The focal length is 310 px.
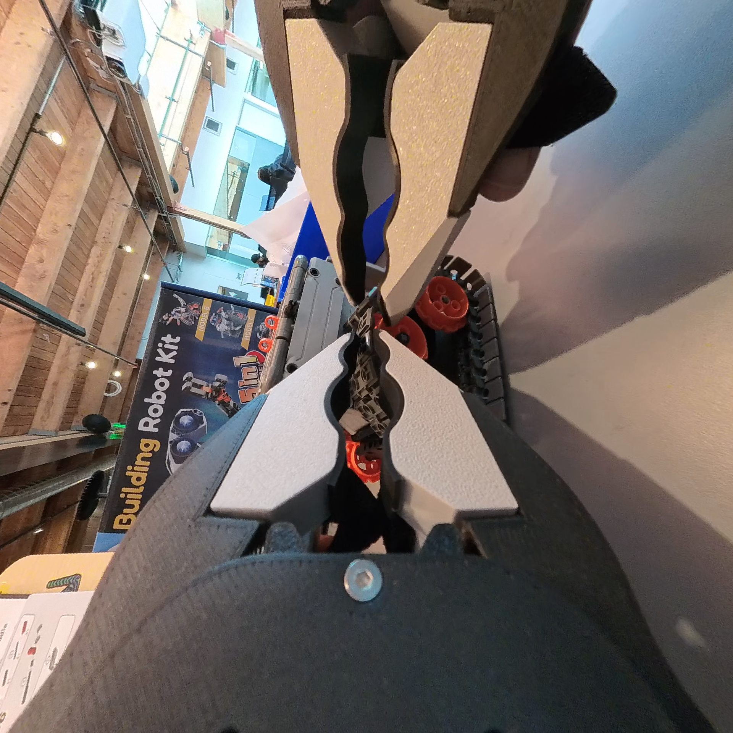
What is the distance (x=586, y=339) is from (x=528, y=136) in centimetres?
8.2

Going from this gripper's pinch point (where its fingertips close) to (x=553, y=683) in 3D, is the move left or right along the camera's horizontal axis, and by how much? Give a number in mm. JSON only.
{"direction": "right", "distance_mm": 24}

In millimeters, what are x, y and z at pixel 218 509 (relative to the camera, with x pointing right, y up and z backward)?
(-30, -29, -63)

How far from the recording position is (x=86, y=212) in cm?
452.0

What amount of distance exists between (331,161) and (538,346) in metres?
0.123

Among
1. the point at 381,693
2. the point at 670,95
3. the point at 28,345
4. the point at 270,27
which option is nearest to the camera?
the point at 381,693

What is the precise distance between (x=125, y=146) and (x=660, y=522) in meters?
7.287

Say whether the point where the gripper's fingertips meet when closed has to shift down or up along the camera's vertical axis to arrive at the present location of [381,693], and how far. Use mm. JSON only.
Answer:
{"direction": "down", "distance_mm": 57}

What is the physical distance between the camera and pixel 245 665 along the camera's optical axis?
4.1cm

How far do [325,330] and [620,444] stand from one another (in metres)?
0.136

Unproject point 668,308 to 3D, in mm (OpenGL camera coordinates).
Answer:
(105, 20, -107)

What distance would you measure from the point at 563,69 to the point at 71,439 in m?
5.757

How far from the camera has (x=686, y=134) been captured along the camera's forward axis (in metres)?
0.112

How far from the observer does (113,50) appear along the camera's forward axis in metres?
3.007

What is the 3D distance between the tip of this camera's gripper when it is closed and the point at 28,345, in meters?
5.073

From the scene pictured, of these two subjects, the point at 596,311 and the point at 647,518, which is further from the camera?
the point at 596,311

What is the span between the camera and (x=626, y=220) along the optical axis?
0.125 m

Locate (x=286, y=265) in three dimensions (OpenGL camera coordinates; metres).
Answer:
(-0.109, 0.138, -0.420)

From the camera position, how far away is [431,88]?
0.080 meters

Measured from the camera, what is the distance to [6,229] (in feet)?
10.525

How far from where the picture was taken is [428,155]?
0.293 feet

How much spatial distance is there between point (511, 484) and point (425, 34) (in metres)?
0.126

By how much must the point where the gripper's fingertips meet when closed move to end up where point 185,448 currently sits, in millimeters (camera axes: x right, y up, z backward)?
(-191, -102, -172)

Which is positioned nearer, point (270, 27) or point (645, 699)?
point (645, 699)

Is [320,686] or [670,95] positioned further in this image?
[670,95]

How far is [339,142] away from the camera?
104 millimetres

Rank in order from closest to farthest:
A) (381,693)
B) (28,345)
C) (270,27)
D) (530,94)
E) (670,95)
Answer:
(381,693) < (530,94) < (270,27) < (670,95) < (28,345)
